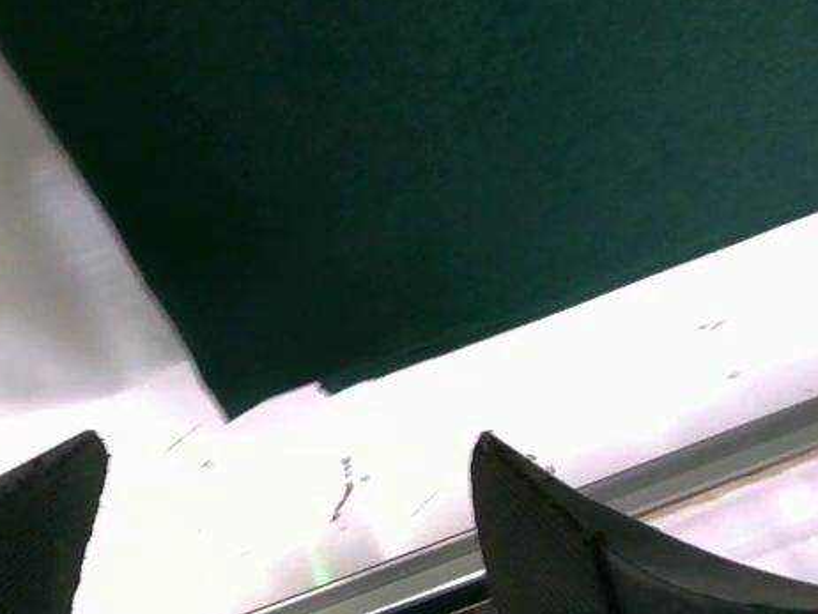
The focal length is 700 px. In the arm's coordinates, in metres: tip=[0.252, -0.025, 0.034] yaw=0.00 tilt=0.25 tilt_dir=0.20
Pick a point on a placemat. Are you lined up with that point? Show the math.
Placemat: pixel (454, 147)
Going straight down, the gripper lands at: (264, 369)
Gap right in the picture ≈ 0.037 m
Gap up in the picture ≈ 0.056 m
Picture right, in the arm's axes = (cos(yaw), sin(yaw)) = (cos(0.00), sin(0.00)) = (1.000, 0.000)
Picture up, in the arm's axes = (-sin(yaw), cos(yaw)) = (0.000, 1.000)
Move = gap right × picture right + gap up × picture up = 0.037 × (1.000, 0.000) + 0.056 × (0.000, 1.000) = (0.037, 0.056) m
New position = tip + move = (0.252, -0.025) + (0.037, 0.056) = (0.289, 0.031) m
Length of the move = √(0.037² + 0.056²) = 0.067 m
Lined up (within 0.02 m)? 0.067 ≥ 0.02, so no
